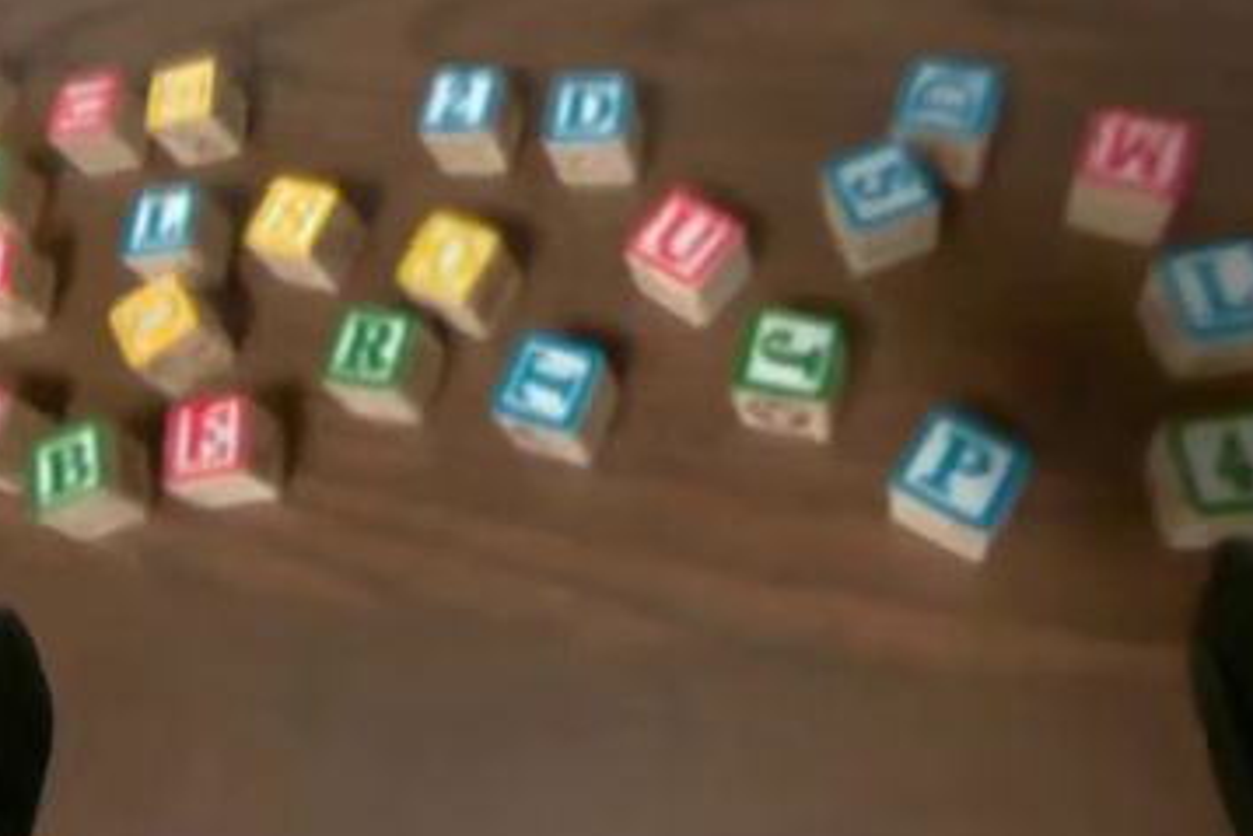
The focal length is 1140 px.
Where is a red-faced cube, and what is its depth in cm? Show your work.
Location: (1132, 173)
Edge pixels: (1117, 234), (1146, 116)
Size in the image = sqrt((1146 - 1117)^2 + (234 - 116)^2) = 122 px
Physical size ≈ 4.0 cm
Depth = focal length * physical size / size in the image = 1140 * 4.0 / 122 = 37.4 cm
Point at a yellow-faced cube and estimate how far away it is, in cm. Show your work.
Location: (456, 274)
Edge pixels: (413, 237), (510, 301)
Size in the image = sqrt((510 - 413)^2 + (301 - 237)^2) = 116 px
Physical size ≈ 4.2 cm
Depth = focal length * physical size / size in the image = 1140 * 4.2 / 116 = 41.3 cm
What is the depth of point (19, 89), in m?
0.551
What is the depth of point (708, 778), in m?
0.332
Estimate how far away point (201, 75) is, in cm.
48.2
